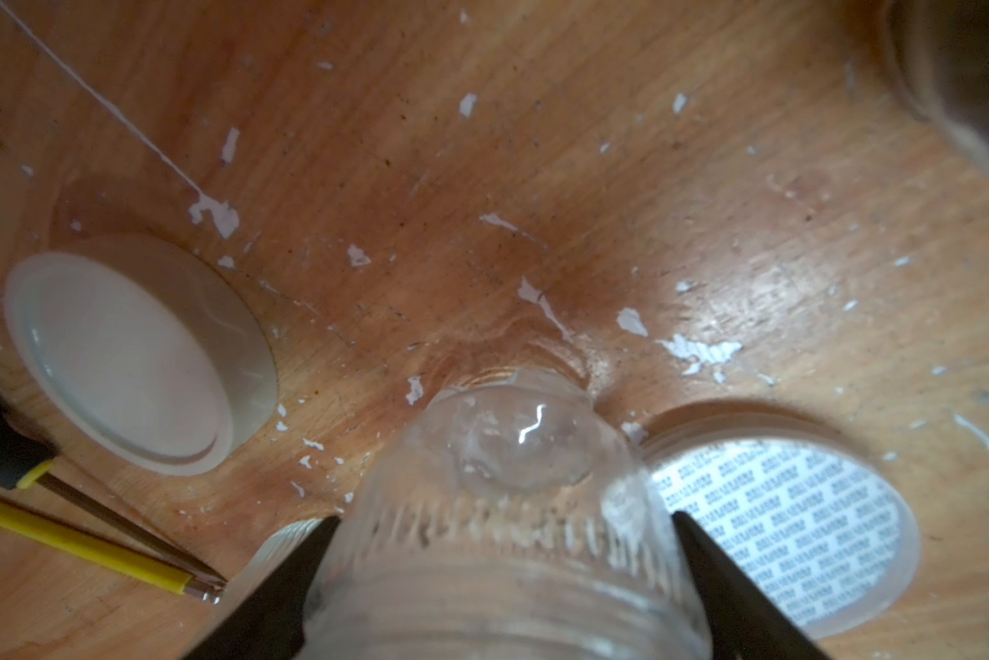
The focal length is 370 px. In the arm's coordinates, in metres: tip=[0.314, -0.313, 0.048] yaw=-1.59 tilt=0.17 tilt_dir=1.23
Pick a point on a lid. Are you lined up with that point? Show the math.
Lid: at (814, 525)
Where the gripper would land: (517, 441)
Offset right in the picture ~ 0.089 m
Offset up in the picture ~ -0.012 m
Picture right, in the arm's axes = (cos(yaw), sin(yaw)) = (cos(-1.59), sin(-1.59)) = (-0.019, -1.000)
Picture up, in the arm's axes = (-sin(yaw), cos(yaw)) = (1.000, -0.019)
Move = offset right * picture right + offset up * picture up = 0.089 * (-0.019, -1.000) + (-0.012) * (1.000, -0.019) = (-0.014, -0.089) m
Goal = tip + move = (0.314, -0.313) + (-0.014, -0.089) = (0.300, -0.402) m
Length of the move = sqrt((-0.014)**2 + (-0.089)**2) = 0.090 m
Lined up (within 0.02 m)? 0.090 >= 0.02, so no
